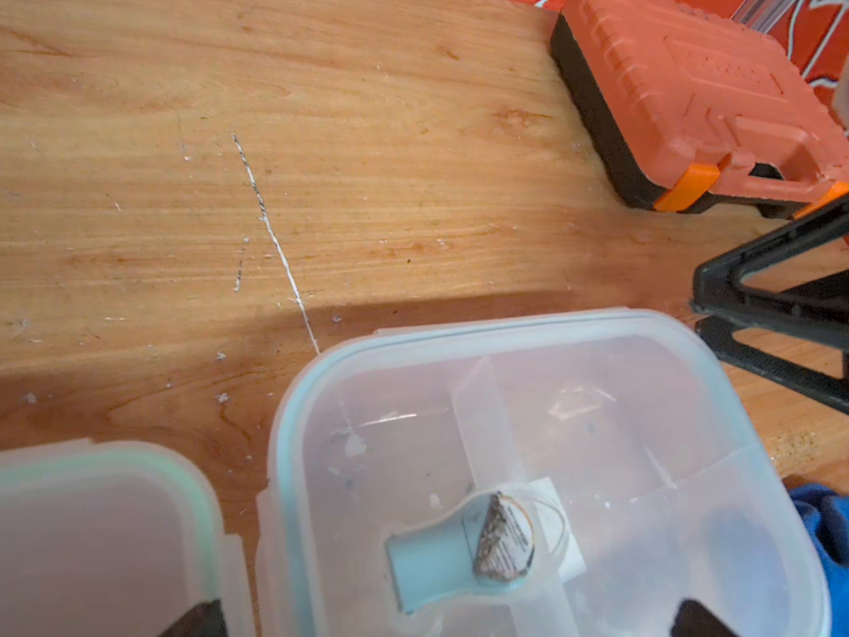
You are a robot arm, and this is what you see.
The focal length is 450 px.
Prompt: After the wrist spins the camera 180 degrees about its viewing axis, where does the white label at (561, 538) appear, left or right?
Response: left

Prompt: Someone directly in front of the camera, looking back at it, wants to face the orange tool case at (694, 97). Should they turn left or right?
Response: left

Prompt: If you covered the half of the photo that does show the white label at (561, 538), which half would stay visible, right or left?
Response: left

